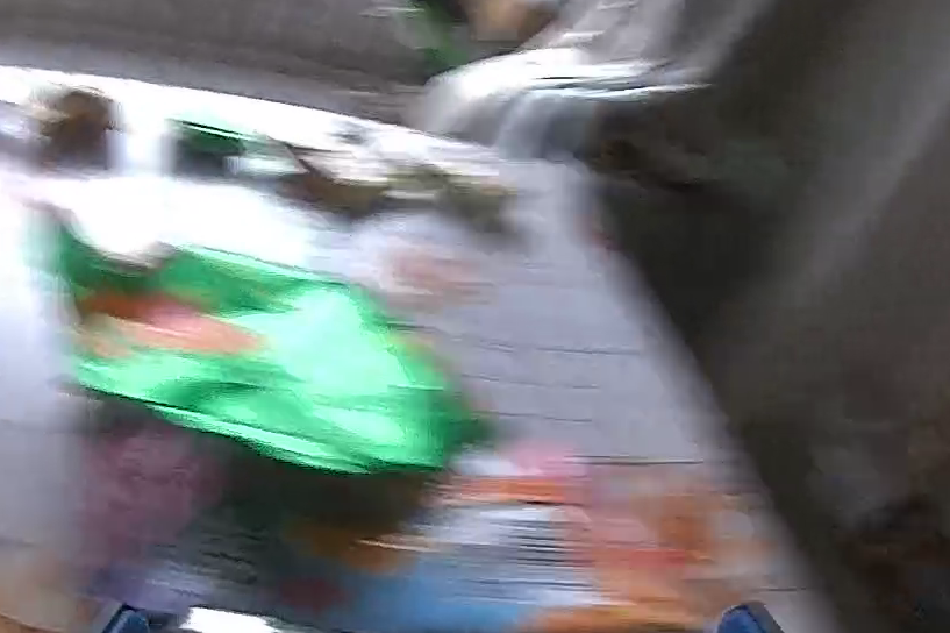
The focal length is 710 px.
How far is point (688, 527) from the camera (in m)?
0.38
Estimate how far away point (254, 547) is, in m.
0.20
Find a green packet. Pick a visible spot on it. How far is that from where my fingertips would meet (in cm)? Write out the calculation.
Where the fingertips would meet: pixel (420, 603), depth: about 13.1 cm
Green packet: pixel (292, 364), depth: about 26.3 cm
Forward = object depth - fingertip depth = 26.3 - 13.1 = 13.2 cm
Right of the fingertips: about -4.8 cm
Down from the fingertips: about -5.5 cm
Total distance = sqrt(forward^2 + right^2 + down^2) = sqrt(13.2^2 + (-4.8)^2 + (-5.5)^2) = 15.1 cm
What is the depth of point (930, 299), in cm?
145.7
